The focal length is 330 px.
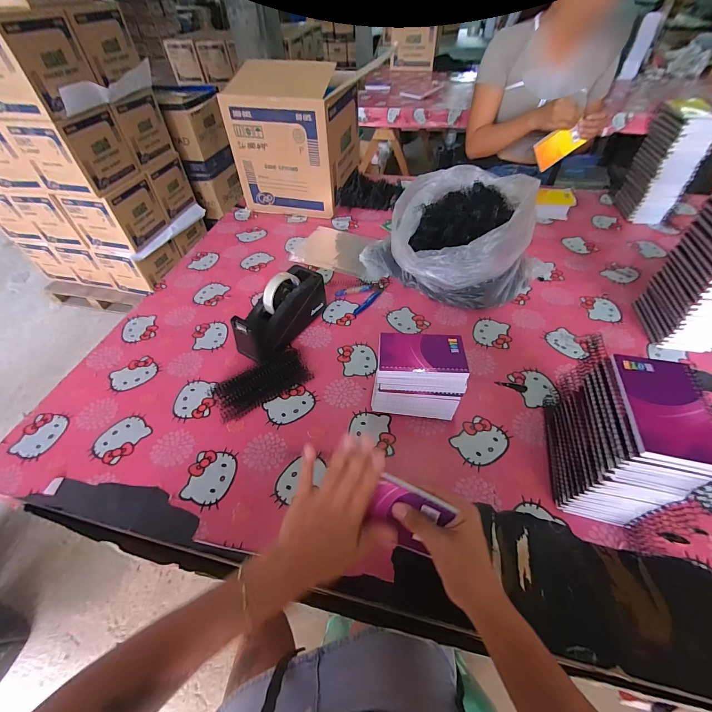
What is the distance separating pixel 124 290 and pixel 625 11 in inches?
102.79

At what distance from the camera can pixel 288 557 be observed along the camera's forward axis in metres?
0.34

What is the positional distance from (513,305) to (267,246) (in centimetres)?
65.8

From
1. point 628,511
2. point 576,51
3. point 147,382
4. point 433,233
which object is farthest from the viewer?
point 576,51

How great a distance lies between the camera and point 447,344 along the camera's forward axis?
521mm

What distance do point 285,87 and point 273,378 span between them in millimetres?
726

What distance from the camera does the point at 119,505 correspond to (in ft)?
1.57

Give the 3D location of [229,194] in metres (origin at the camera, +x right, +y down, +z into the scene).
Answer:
(-0.942, -1.199, 2.460)

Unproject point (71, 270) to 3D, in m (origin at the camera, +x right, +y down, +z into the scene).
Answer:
(-1.916, -0.575, 2.225)

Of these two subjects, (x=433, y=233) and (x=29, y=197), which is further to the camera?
(x=29, y=197)

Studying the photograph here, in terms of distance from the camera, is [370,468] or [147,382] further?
[147,382]

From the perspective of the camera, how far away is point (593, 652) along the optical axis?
0.36 meters

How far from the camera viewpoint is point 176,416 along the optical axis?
22.52 inches

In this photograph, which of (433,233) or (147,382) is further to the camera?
(433,233)

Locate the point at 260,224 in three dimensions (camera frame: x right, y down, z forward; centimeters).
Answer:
(-29.6, -40.6, 102.0)

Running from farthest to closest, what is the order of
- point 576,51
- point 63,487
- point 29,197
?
point 29,197
point 576,51
point 63,487

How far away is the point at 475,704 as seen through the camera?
554 millimetres

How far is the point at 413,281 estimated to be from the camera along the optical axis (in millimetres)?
756

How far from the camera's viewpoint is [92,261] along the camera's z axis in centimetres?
205.0

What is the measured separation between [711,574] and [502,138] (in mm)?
1155

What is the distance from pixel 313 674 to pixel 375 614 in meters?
0.23

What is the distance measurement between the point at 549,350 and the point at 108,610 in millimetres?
1616

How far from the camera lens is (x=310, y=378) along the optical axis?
1.999ft
